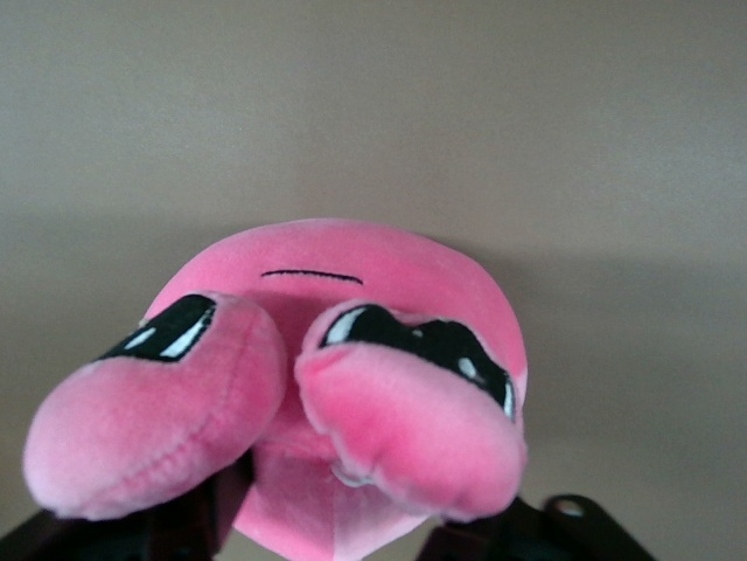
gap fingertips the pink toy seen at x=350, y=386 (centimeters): 6.5
